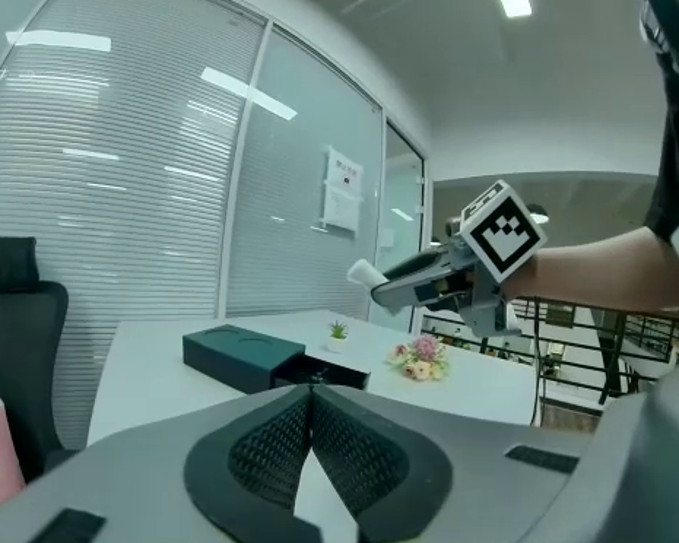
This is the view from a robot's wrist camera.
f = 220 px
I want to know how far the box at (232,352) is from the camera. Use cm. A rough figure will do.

38 cm

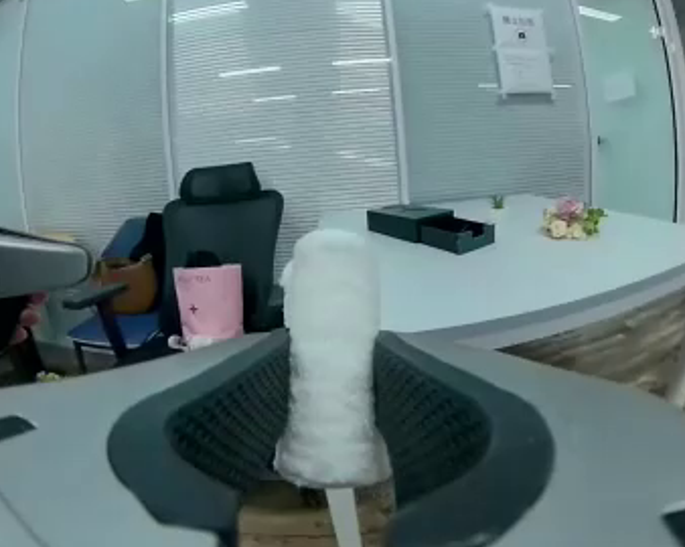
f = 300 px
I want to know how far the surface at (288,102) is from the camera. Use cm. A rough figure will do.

122 cm

